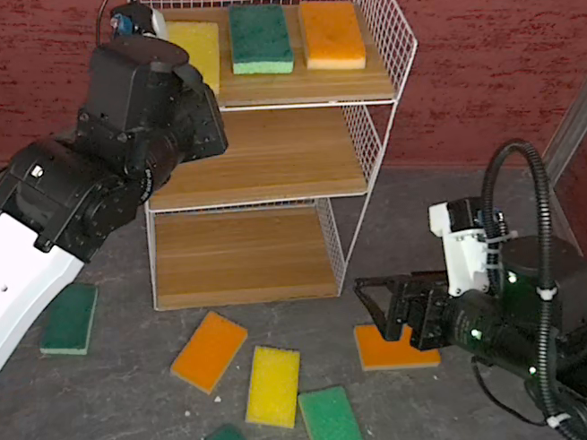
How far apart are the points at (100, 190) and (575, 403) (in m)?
0.38
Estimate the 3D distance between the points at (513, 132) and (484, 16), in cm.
28.2
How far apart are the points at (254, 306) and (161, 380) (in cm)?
19.0
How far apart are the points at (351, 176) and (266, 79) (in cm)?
20.4
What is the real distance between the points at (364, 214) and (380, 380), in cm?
25.7
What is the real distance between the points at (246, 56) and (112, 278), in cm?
48.6
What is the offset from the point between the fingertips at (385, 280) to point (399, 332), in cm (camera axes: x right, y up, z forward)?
-0.8, -4.5, -7.8
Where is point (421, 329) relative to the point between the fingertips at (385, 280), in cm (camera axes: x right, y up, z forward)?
0.6, -3.7, -10.3
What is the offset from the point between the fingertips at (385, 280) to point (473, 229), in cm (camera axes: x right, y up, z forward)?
5.2, 5.6, -11.1
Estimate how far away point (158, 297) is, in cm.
103.9
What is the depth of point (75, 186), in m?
0.44
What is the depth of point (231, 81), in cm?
75.0
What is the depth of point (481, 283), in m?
0.64
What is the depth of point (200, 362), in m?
0.97
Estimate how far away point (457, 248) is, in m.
0.62
